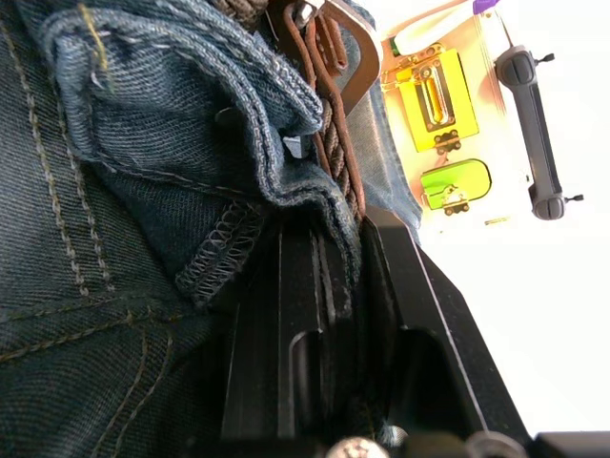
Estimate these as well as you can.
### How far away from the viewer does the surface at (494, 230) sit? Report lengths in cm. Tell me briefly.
56.5 cm from the camera.

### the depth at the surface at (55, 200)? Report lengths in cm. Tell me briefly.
Its depth is about 7.3 cm.

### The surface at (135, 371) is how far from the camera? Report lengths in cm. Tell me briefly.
Around 6.8 cm.

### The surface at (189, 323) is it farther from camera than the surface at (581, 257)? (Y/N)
N

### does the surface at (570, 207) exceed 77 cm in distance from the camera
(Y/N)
N

